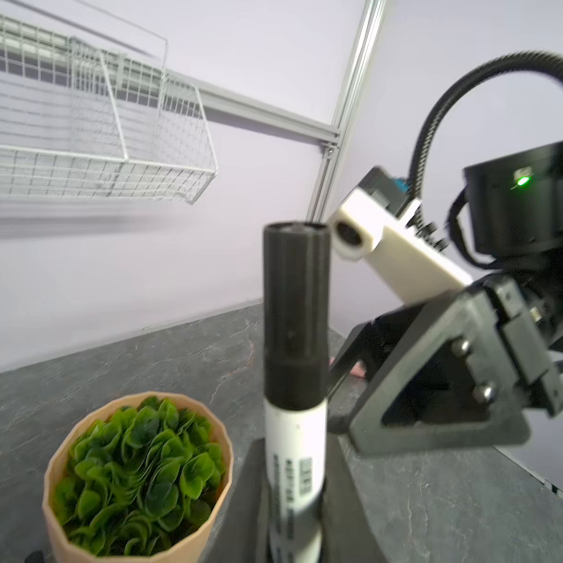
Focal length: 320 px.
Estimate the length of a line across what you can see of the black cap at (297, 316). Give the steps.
True size ≈ 1.2 cm
Edge pixels: (264, 316), (327, 316)
Size in the image = 327 - 264 = 63 px
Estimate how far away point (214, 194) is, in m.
0.603
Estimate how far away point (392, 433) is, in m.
0.135
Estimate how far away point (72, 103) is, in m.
0.387
